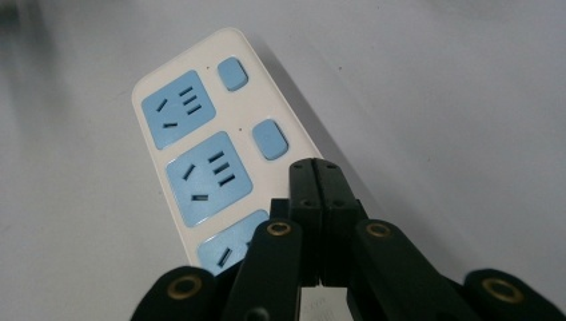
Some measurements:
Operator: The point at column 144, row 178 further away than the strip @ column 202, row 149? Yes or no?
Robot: Yes.
